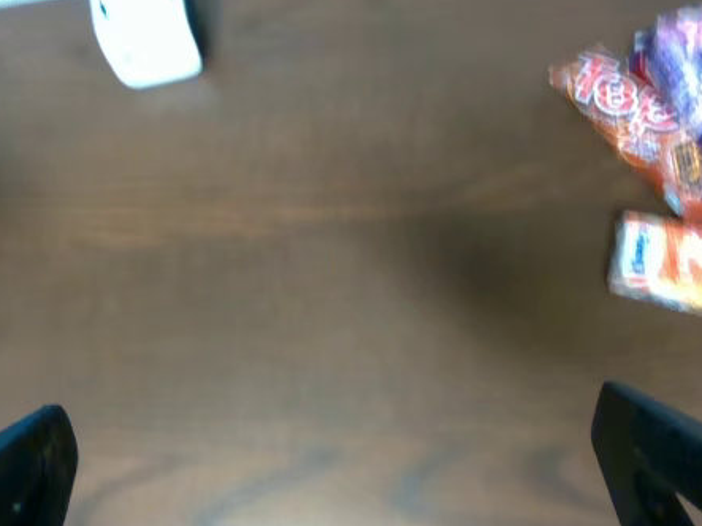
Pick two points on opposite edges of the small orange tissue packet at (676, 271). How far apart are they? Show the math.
Actual size: about 5.8 cm
Edge pixels: (669, 307), (686, 224)
Size in pixels = sqrt((686 - 669)^2 + (307 - 224)^2) = 85 px
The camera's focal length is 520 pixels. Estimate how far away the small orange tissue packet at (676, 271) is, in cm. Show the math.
Depth = focal length * actual size / size in pixels = 520 * 5.8 / 85 = 35.5 cm
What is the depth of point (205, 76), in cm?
52.4
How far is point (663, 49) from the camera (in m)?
0.39
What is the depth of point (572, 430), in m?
0.34
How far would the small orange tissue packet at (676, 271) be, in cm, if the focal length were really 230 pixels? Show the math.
Depth = focal length * actual size / size in pixels = 230 * 5.8 / 85 = 15.7 cm
